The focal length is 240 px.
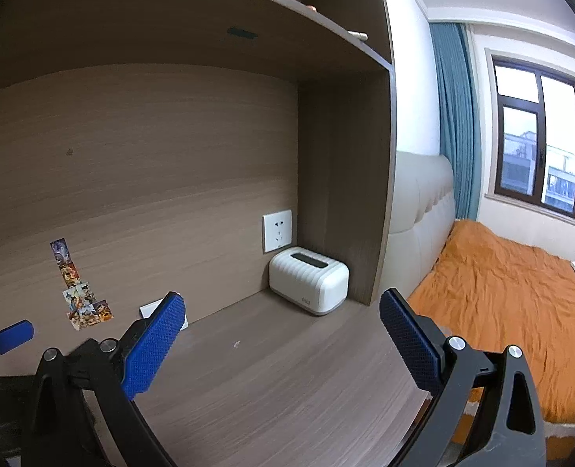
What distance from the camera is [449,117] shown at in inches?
64.62

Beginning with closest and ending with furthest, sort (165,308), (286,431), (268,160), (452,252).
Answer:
(165,308), (286,431), (268,160), (452,252)

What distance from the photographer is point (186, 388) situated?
301 mm

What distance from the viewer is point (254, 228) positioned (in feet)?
1.68

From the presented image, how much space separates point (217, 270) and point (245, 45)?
405 mm

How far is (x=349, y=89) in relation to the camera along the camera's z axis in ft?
1.34

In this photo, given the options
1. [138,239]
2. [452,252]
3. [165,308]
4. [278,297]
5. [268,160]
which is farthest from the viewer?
[452,252]

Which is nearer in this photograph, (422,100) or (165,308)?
(165,308)

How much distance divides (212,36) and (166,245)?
1.090 ft

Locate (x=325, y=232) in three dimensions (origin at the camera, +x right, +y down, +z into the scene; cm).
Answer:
(8.6, -0.1, 55.3)

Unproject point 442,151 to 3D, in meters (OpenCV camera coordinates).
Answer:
(1.434, -0.742, 1.812)

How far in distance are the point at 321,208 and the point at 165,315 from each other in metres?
0.48

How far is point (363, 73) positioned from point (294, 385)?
0.56 m

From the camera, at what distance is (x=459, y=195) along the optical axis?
179.4cm

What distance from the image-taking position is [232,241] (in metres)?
0.48

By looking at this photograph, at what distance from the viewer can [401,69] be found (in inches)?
42.45

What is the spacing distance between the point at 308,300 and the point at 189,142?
1.236 feet

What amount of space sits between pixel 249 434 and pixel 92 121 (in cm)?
48.5

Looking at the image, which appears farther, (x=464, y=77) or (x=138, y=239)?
(x=464, y=77)

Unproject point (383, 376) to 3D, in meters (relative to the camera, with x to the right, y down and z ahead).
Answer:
(0.160, 0.238, 0.329)

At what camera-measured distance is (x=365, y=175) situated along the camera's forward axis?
17.46 inches

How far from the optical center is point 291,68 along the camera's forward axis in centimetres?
37.6

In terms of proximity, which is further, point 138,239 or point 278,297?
point 278,297
